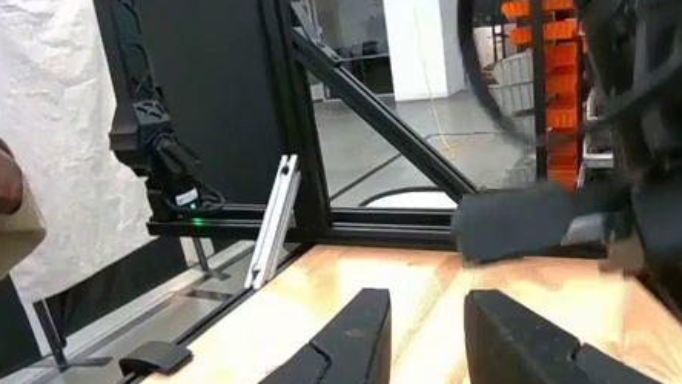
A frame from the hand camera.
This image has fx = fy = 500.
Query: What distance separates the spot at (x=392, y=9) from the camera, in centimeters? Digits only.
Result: 482.6
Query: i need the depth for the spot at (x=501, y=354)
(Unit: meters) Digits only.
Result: 0.078
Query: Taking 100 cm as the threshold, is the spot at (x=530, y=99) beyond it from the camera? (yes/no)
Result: yes
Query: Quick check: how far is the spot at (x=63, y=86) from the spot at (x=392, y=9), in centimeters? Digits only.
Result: 350.2
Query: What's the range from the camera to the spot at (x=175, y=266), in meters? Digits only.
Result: 2.496
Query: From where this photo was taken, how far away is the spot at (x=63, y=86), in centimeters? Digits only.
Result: 200.1
